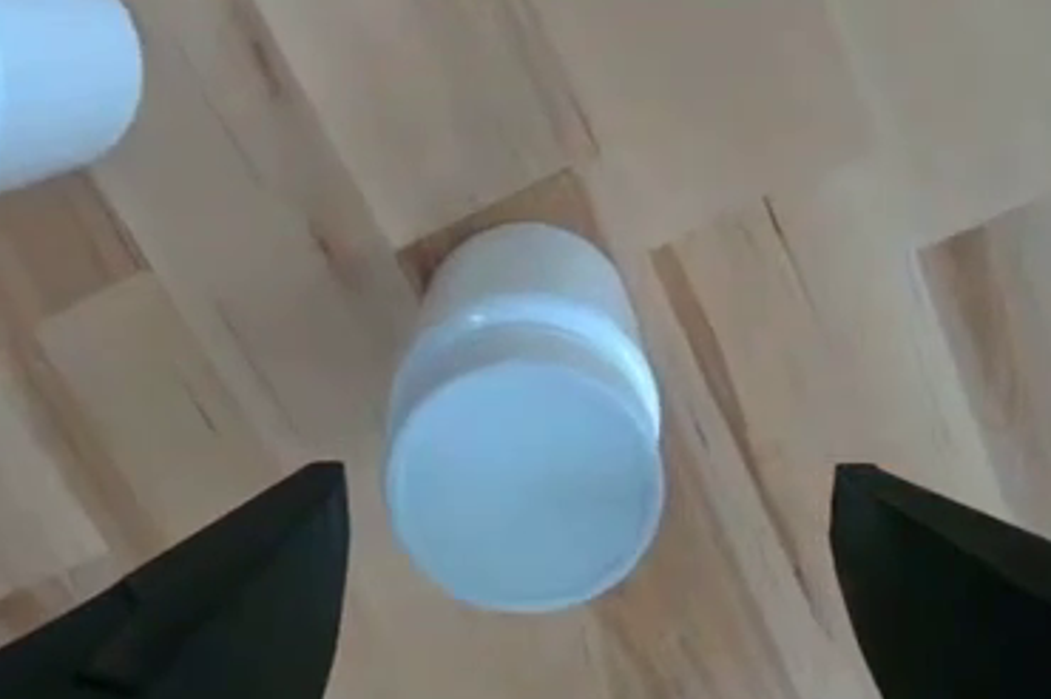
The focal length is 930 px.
How wide is the white cap, so I know how far to open the claw, in mm? Use a full sentence. Answer: The width of the white cap is 34 mm.
